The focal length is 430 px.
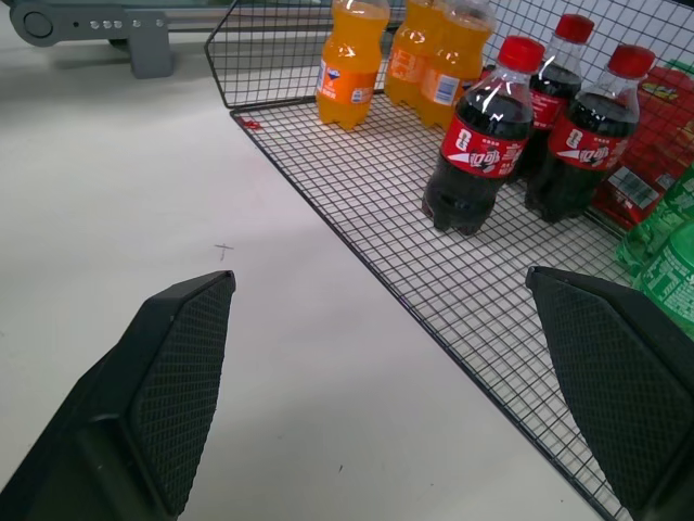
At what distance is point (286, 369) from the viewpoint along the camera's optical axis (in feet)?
0.842

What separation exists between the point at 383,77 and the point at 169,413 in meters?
0.601

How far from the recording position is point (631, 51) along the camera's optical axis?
0.331 m

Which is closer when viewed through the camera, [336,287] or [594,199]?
[336,287]

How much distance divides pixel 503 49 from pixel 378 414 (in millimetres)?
263

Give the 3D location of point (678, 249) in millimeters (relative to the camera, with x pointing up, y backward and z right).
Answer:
(6, -258, 203)

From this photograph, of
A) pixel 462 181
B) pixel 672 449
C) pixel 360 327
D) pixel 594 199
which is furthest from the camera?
pixel 594 199

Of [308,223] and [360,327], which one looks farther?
[308,223]

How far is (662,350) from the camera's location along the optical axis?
0.207ft

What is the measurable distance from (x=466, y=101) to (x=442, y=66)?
0.170m

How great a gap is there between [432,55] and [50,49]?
436 mm

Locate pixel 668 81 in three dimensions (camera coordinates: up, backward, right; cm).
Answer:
(18.7, -44.7, 34.0)

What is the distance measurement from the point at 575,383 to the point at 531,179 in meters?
0.382

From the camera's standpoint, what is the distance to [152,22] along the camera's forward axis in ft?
1.466

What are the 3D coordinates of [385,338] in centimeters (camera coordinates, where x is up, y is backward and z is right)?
(-5.3, -28.9, 2.8)

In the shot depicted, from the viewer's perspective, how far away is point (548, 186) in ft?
1.321

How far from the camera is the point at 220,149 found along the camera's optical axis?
0.407m

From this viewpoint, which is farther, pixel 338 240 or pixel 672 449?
pixel 338 240

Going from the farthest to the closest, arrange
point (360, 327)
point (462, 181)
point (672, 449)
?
point (462, 181), point (360, 327), point (672, 449)

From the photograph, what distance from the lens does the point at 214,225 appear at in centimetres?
33.3

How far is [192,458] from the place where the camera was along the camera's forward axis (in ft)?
0.243

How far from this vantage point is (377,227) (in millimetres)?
371

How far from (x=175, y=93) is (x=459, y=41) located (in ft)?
1.020
